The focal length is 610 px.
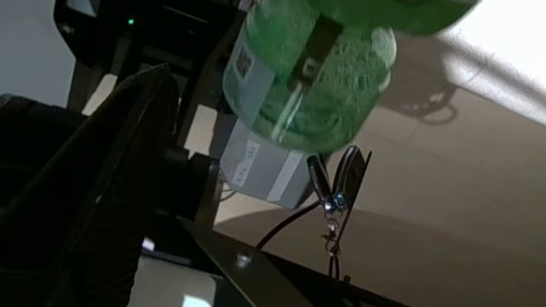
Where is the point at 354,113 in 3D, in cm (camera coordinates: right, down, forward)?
(2.3, -1.1, 16.6)

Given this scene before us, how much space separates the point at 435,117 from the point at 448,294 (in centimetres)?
66.0

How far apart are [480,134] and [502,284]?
0.566 metres

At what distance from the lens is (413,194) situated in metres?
1.425

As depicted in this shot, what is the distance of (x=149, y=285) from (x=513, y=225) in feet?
4.191

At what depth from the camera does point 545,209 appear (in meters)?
1.390

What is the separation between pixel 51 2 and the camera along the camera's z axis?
859mm

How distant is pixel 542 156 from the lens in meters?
1.280

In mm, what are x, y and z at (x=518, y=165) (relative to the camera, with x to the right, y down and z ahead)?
(555, 27, 1310)

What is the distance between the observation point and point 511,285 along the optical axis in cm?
162.0

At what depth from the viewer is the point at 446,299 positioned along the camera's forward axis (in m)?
1.706

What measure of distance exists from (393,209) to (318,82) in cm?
135.4

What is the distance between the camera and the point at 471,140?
50.53 inches

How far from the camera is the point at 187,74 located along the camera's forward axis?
0.858m

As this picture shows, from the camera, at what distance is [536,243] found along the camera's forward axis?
1481 mm

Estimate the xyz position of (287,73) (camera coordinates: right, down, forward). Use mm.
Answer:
(4, -21, 158)
